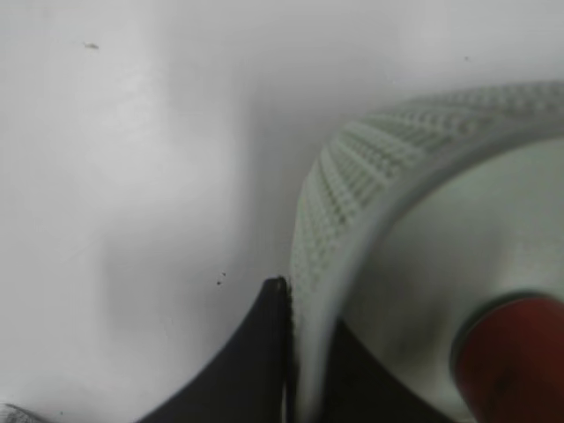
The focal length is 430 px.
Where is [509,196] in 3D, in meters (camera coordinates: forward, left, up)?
(0.150, -0.078, 0.000)

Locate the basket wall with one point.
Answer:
[352,176]

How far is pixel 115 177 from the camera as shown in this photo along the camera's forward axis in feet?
0.49

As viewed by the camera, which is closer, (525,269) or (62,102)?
(62,102)

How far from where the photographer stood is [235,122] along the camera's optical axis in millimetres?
151

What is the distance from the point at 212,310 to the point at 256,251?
0.03 metres

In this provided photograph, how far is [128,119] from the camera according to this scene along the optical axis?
0.14 metres

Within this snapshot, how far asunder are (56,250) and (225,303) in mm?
62

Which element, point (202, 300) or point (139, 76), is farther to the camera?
point (202, 300)

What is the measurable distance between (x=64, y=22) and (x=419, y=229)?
0.13 metres

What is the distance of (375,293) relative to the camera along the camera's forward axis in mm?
156

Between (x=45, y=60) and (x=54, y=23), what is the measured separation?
1.2cm

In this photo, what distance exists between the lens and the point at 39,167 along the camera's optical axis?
0.475ft

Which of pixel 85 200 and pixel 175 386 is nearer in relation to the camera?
pixel 85 200

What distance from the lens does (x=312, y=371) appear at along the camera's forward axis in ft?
0.25

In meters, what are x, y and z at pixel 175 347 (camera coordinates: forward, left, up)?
(0.168, 0.041, -0.058)

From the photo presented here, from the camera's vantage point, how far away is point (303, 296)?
4.12 inches

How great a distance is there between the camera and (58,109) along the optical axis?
0.464ft
